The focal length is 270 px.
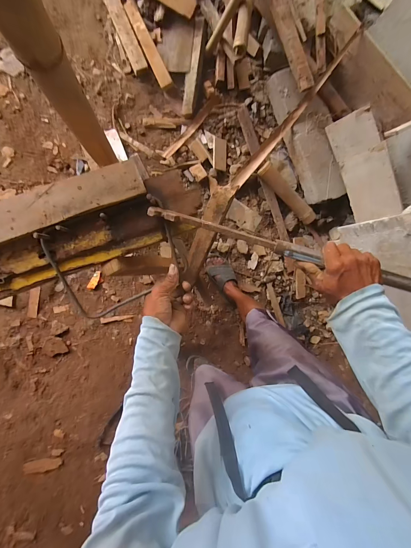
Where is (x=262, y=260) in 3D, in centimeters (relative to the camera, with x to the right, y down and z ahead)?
(28.0, -6.4, 131.3)

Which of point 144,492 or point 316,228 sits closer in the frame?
point 144,492

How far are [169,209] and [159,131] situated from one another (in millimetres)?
925

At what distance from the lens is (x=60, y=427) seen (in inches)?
48.28

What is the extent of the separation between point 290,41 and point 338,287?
3.664 feet

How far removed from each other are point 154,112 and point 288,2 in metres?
0.652

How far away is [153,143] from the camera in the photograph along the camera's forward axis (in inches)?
48.08

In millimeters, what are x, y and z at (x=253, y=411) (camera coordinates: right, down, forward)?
(87, 252, 487)

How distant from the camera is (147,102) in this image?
1.190m

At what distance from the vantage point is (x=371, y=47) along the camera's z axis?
3.293 feet

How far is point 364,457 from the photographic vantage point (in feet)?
0.870

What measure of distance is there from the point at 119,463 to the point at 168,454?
0.066 metres

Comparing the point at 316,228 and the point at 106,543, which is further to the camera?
the point at 316,228

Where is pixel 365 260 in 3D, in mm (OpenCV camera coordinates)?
(254, -22, 421)

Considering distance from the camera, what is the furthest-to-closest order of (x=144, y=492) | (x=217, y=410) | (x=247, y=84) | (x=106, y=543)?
(x=247, y=84), (x=217, y=410), (x=144, y=492), (x=106, y=543)

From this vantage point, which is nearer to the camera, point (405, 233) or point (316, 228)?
point (405, 233)

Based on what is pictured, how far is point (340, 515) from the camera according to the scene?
0.208 m

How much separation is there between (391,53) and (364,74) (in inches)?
4.11

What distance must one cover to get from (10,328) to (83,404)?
47.7 centimetres

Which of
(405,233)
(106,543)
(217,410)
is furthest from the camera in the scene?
(405,233)

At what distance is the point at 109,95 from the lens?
3.857 feet

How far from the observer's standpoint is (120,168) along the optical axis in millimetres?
438

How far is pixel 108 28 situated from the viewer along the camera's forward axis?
1.152 m
